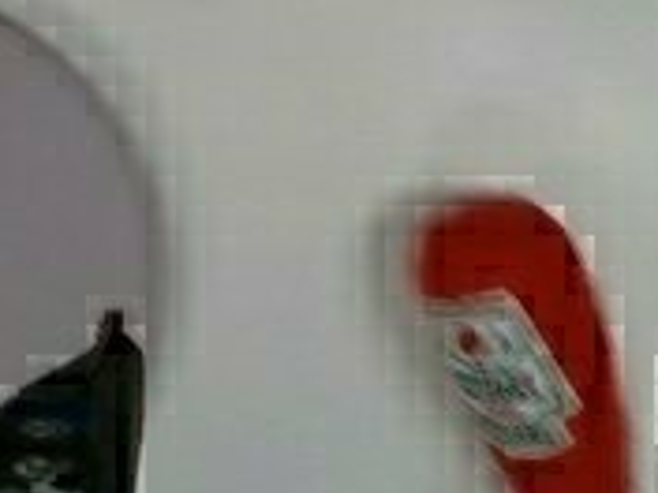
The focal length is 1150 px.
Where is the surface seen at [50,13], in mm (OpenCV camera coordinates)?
(-128, -108, 516)

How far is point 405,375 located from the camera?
0.58m

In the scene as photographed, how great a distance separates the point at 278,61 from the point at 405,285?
125mm

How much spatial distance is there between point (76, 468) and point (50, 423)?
0.49 inches

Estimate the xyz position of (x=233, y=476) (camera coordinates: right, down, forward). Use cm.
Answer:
(-4.6, 11.0, 56.3)

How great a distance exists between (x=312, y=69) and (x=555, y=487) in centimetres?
22.2

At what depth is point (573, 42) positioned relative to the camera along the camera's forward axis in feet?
1.87

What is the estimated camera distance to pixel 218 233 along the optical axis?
21.62 inches

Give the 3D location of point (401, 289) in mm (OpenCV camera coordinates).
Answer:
(35, 20, 569)

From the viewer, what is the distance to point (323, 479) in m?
0.57

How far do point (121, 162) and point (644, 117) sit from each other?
25.4 cm

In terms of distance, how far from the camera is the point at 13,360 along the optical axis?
54.0 centimetres

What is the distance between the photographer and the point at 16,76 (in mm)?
519

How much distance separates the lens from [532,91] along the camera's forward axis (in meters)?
0.57

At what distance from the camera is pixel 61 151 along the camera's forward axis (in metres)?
0.53

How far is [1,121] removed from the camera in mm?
522

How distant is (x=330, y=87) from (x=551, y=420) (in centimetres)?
18.2

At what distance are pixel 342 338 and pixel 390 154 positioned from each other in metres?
0.09
